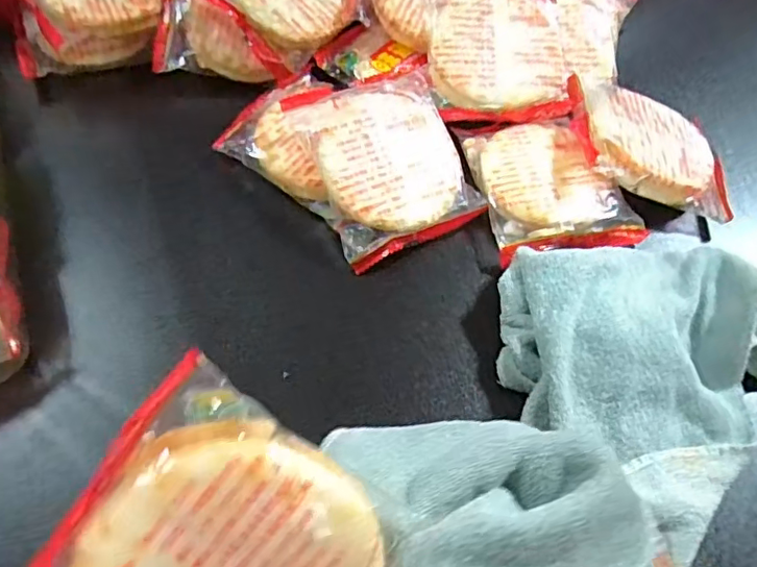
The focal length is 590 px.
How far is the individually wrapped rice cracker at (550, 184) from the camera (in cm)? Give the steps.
Opposite edges: (452, 128), (647, 235)
Real size ≈ 12.9 cm
Size in the image = √((647 - 452)² + (235 - 128)²) = 222 px
Distance = focal length × real size / size in the image = 590 × 12.9 / 222 = 34.3 cm
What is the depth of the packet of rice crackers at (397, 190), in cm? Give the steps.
Opposite edges: (298, 89), (382, 260)
Real size ≈ 10.6 cm
Size in the image = √((382 - 298)² + (260 - 89)²) = 191 px
Distance = focal length × real size / size in the image = 590 × 10.6 / 191 = 32.7 cm
